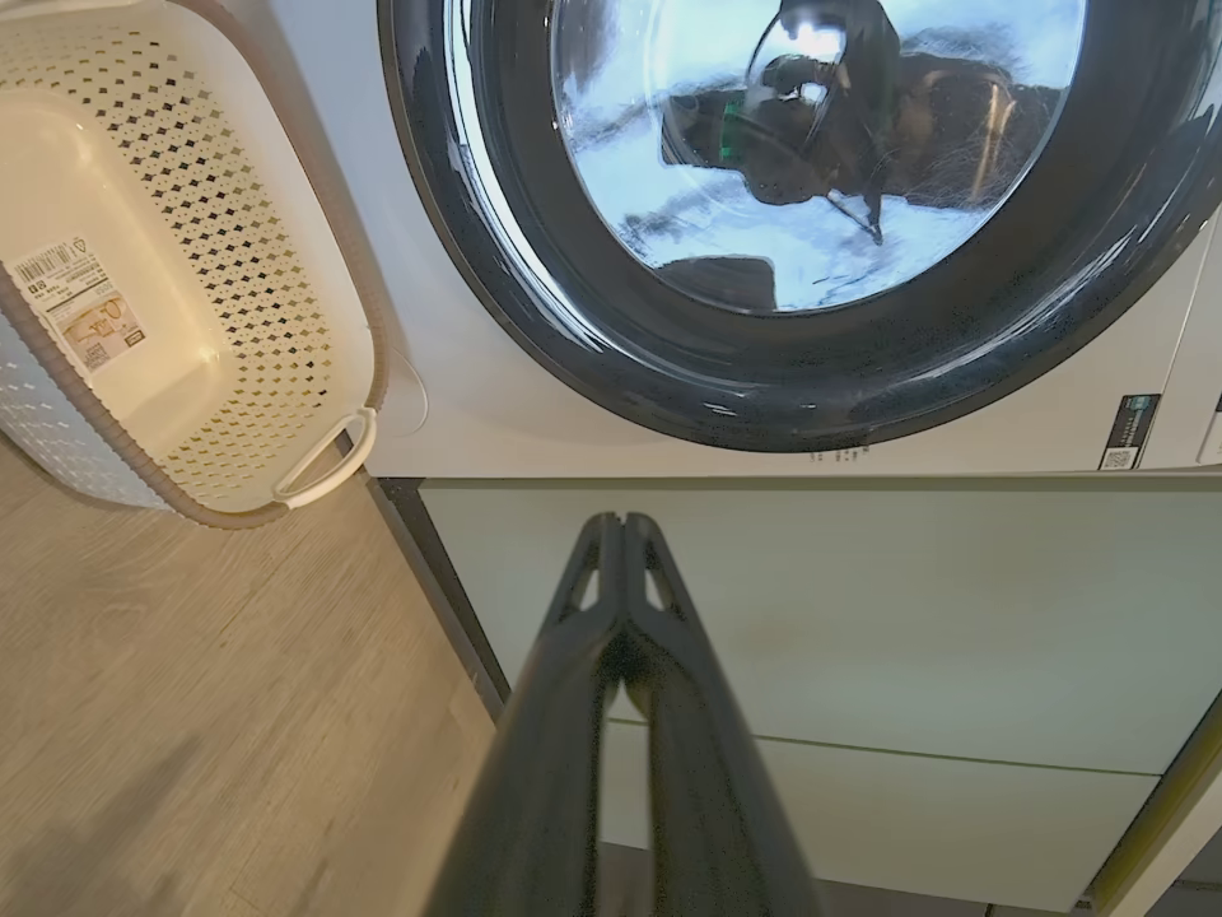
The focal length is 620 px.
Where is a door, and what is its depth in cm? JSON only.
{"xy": [704, 381], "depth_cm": 45.8}
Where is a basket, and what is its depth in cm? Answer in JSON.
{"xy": [233, 294], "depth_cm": 50.4}
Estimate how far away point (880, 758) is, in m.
0.763
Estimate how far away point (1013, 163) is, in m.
0.365
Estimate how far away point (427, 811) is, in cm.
80.4
